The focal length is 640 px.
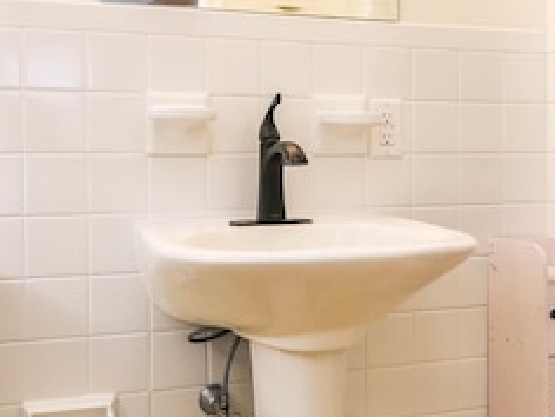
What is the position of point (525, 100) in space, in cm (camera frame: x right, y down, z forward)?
(54, -24, 143)

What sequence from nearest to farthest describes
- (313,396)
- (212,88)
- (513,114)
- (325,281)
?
(325,281) < (313,396) < (212,88) < (513,114)

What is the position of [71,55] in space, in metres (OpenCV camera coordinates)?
(-0.37, -0.27, 1.11)

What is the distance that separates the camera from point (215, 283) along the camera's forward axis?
2.72 feet

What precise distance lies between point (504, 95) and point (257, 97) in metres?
0.56

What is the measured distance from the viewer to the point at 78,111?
3.66 ft

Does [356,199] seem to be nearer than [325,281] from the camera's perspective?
No

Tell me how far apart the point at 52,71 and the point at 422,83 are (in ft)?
2.42

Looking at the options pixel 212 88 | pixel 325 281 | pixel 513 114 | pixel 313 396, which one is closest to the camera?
pixel 325 281

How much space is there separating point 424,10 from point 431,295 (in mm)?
596

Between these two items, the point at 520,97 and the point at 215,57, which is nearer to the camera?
the point at 215,57

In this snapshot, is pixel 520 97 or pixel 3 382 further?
pixel 520 97

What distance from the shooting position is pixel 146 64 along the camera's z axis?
1.15 m

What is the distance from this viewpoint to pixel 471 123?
139cm

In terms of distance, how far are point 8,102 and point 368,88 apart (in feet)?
2.27

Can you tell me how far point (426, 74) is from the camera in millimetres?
1346

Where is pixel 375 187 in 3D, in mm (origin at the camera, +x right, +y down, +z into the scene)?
(195, -45, 1311)

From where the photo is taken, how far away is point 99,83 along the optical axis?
1.13 m

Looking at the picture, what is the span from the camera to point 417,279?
0.91 meters

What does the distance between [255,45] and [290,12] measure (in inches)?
4.1

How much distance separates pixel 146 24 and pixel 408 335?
806mm

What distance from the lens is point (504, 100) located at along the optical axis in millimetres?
1414

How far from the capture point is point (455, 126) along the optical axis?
4.50 ft
